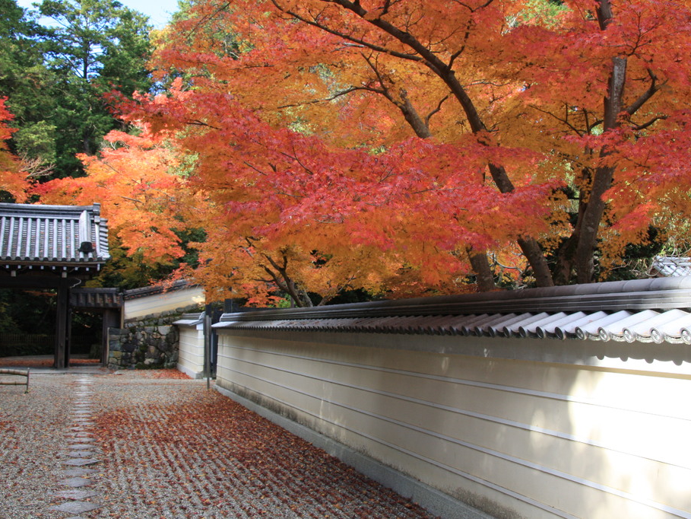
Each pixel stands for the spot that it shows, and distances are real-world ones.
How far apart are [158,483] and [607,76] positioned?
6460mm

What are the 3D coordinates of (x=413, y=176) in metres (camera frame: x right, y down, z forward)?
(0.64, -0.77, 6.05)

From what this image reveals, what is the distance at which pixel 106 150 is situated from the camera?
973 inches

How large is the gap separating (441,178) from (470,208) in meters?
0.86

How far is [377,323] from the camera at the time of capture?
6876 millimetres

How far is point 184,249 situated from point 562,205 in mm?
21479

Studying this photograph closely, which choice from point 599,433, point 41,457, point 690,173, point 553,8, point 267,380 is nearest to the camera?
point 599,433

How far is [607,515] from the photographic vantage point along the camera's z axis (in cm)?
376

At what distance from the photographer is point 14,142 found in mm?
30274

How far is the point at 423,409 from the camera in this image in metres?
6.06

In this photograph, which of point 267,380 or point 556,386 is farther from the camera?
point 267,380

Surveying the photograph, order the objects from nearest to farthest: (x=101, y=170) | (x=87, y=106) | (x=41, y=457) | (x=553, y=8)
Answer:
1. (x=41, y=457)
2. (x=553, y=8)
3. (x=101, y=170)
4. (x=87, y=106)

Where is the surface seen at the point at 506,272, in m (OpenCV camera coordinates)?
(3.32, 0.26, 13.32)

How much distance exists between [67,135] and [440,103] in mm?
27471

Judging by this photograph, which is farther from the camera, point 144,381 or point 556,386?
point 144,381

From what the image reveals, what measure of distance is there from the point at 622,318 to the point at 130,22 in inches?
1413

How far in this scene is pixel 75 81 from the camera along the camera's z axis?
105ft

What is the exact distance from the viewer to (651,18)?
6.04 metres

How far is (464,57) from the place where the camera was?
7.93 m

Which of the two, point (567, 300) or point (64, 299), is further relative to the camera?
point (64, 299)

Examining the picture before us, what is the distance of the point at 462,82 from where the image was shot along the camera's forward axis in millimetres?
8874

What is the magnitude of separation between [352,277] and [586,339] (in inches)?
316

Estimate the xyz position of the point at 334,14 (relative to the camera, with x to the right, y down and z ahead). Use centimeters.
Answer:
(-13, -280, 735)
